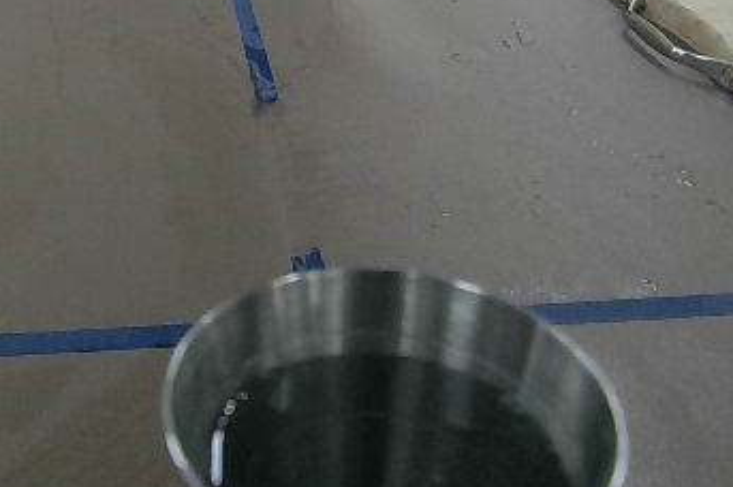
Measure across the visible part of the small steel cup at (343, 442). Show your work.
Actual size ≈ 6.7 cm
Opposite edges: (167, 442), (627, 442)
Apparent size = 627 - 167 = 460 px
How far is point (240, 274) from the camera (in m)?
0.33
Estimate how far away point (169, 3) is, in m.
0.56
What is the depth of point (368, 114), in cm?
43.2
